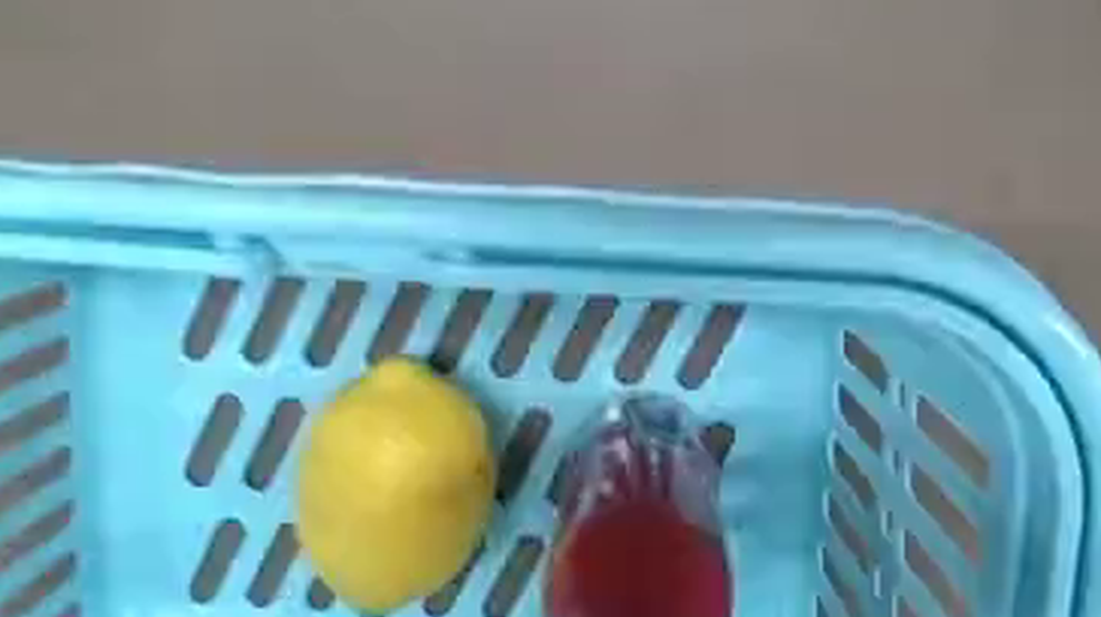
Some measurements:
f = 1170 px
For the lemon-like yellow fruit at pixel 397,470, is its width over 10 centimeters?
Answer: No.
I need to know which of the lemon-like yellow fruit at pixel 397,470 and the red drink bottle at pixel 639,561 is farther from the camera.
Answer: lemon-like yellow fruit
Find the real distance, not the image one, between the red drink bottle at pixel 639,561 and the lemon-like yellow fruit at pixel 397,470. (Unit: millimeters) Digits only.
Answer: 100
